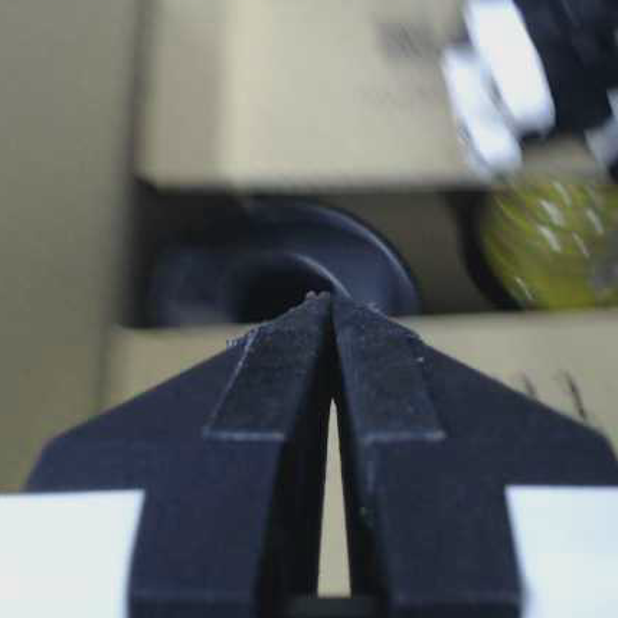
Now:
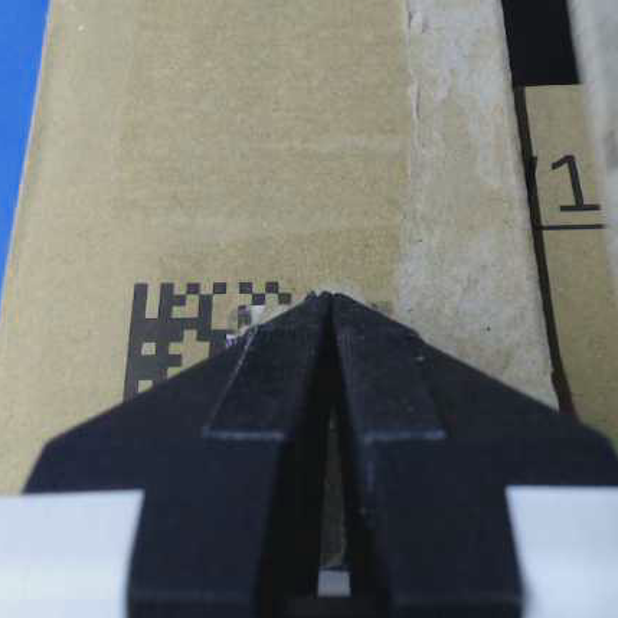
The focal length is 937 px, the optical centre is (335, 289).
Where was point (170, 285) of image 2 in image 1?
hidden
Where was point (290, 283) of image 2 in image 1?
hidden
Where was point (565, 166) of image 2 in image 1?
hidden
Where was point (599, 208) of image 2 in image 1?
hidden
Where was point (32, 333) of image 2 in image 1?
hidden
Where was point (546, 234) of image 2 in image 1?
hidden
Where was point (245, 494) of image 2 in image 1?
on the gripper
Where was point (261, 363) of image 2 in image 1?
on the gripper
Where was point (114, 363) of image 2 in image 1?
hidden
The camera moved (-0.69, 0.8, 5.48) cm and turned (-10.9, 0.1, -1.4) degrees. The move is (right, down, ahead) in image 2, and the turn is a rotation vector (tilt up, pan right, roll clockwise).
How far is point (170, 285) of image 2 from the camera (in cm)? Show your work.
In image 1: hidden, so can't triangulate
Depth: about 17.0 cm
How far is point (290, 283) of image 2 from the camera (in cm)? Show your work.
In image 1: hidden, so can't triangulate
Depth: about 17.1 cm
